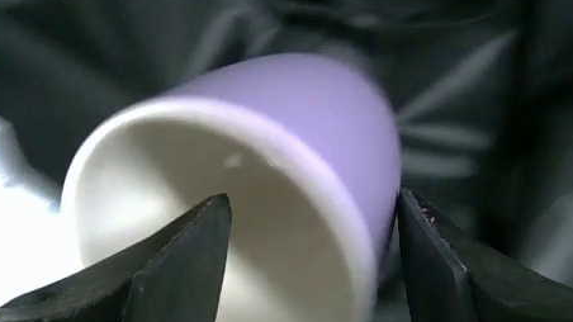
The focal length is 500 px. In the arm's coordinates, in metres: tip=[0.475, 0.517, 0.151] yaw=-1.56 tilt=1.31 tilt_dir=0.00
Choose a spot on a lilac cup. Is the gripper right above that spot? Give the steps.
Lilac cup: at (290, 287)
Going straight down, the gripper lands at: (313, 204)
Error right in the image ~ -0.007 m
Error up in the image ~ -0.020 m
Image right, in the arm's axes = (cos(yaw), sin(yaw)) = (cos(-1.56), sin(-1.56)) = (0.011, -1.000)
Image up, in the arm's axes = (-sin(yaw), cos(yaw)) = (1.000, 0.011)
Move = error right * image right + error up * image up = -0.007 * (0.011, -1.000) + (-0.020) * (1.000, 0.011) = (-0.020, 0.007) m
Target = tip + move = (0.475, 0.517) + (-0.020, 0.007) = (0.455, 0.524) m
Distance to move = sqrt((-0.020)**2 + 0.007**2) = 0.021 m
Lined up (within 0.02 m)? 0.021 >= 0.02, so no
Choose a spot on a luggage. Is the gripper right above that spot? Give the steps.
Luggage: at (549, 58)
Going straight down, the gripper lands at: (313, 204)
Error right in the image ~ 0.107 m
Error up in the image ~ 0.084 m
Image right, in the arm's axes = (cos(yaw), sin(yaw)) = (cos(-1.56), sin(-1.56)) = (0.011, -1.000)
Image up, in the arm's axes = (-sin(yaw), cos(yaw)) = (1.000, 0.011)
Move = error right * image right + error up * image up = 0.107 * (0.011, -1.000) + 0.084 * (1.000, 0.011) = (0.085, -0.106) m
Target = tip + move = (0.475, 0.517) + (0.085, -0.106) = (0.560, 0.411) m
Distance to move = sqrt(0.085**2 + (-0.106)**2) = 0.136 m
Lined up (within 0.02 m)? 0.136 >= 0.02, so no
